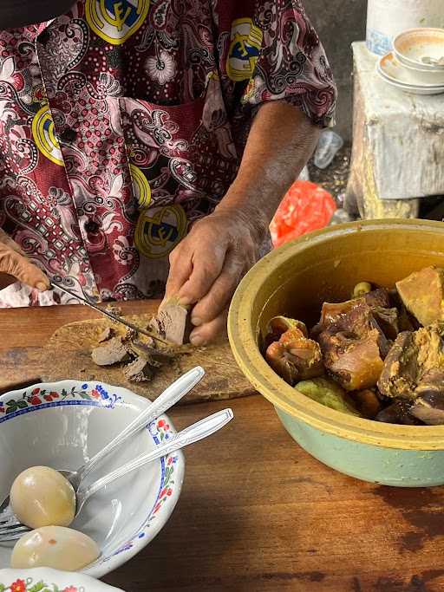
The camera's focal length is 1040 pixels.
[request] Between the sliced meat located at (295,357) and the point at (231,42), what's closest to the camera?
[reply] Of the sliced meat located at (295,357) and the point at (231,42), nearest the camera position is the sliced meat located at (295,357).
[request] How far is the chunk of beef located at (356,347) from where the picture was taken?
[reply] The distance between the lens and the chunk of beef located at (356,347) is 938 mm.
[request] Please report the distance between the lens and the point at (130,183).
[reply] The point at (130,183) lies at roughly 1227 mm from the camera.
